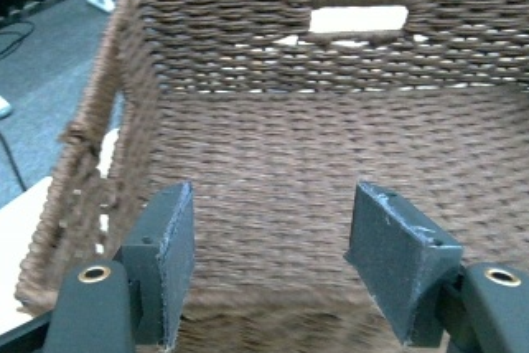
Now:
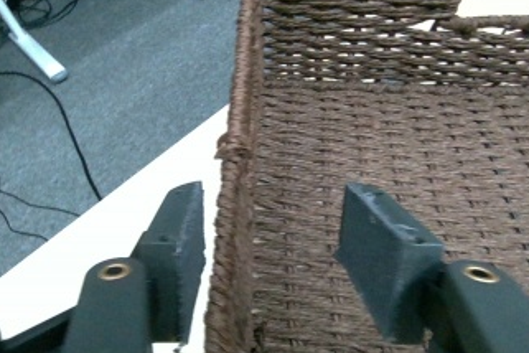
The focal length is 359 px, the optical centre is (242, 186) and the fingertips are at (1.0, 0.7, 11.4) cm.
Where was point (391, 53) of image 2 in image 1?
[267, 65]
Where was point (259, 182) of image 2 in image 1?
[151, 182]
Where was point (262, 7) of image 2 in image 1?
[145, 27]
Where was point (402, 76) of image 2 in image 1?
[284, 86]
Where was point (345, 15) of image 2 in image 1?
[219, 33]
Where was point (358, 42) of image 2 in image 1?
[236, 56]
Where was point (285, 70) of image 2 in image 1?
[180, 84]
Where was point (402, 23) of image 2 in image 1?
[270, 39]
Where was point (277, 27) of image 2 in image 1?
[164, 45]
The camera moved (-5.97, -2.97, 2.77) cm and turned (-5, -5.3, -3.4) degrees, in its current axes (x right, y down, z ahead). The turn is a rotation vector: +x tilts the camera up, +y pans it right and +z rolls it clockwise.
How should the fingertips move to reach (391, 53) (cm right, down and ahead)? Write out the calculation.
In image 1: (267, 65)
Lens distortion: small
Corrected for the turn = (267, 65) rotated by (5, 5.3, 3.4) degrees = (311, 30)
Disparity in x = 311 - 391 = -80 px
Pixels from centre = 311 - 242 = 69 px
Depth = (focal length * move right - pixels from centre * move ahead) / disparity = (359 * (-5.97) - 69 * 2.77) / (-80) = (-2143.23 - 191.13) / (-80) = -2334.36 / (-80) = 29.2 cm
Right of the camera ≈ 12.2 cm
Down from the camera ≈ -10.9 cm
From the fingertips = (right, down, depth) - fingertips = (12.2, -10.9, 29.2) - (1.0, 0.7, 11.4) = (11.2, -11.6, 17.8) cm
Would closing now pinch that exact spot? no
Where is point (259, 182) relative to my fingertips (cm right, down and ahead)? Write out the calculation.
In image 1: (151, 182)
Lens distortion: small
Corrected for the turn = (151, 182) rotated by (5, 5.3, 3.4) degrees = (187, 147)
Disparity in x = 187 - 259 = -72 px
Pixels from centre = 187 - 242 = -55 px
Depth = (focal length * move right - pixels from centre * move ahead) / disparity = (359 * (-5.97) - (-55) * 2.77) / (-72) = (-2143.23 - (-152.35)) / (-72) = -1990.88 / (-72) = 27.7 cm
Right of the camera = (x - centre x) * depth / focal length = (259 - 242) * 27.7 / 359 = 1.3 cm
Down from the camera = (y - centre y) * depth / focal length = (182 - 186) * 27.7 / 359 = -0.3 cm
From the fingertips = (right, down, depth) - fingertips = (1.3, -0.3, 27.7) - (1.0, 0.7, 11.4) = (0.3, -1.0, 16.3) cm
Would closing now pinch that exact spot? no
